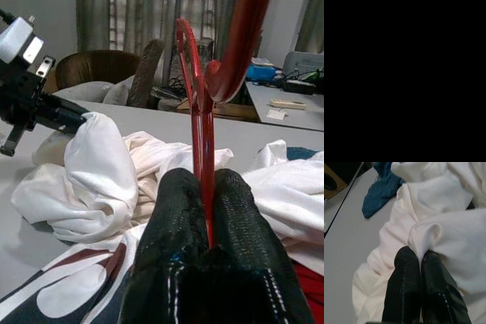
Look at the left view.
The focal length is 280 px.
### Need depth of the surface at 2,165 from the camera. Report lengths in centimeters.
Estimated at 45.7 cm.

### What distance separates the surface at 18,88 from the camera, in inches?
The surface at 18,88 sits about 11.7 in away.

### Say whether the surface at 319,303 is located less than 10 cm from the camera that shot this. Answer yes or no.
no

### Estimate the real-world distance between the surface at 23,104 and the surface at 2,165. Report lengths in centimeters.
19.7 cm or so.

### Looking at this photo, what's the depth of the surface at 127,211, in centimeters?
Around 26.6 cm.

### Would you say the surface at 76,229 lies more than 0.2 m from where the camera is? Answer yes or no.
yes

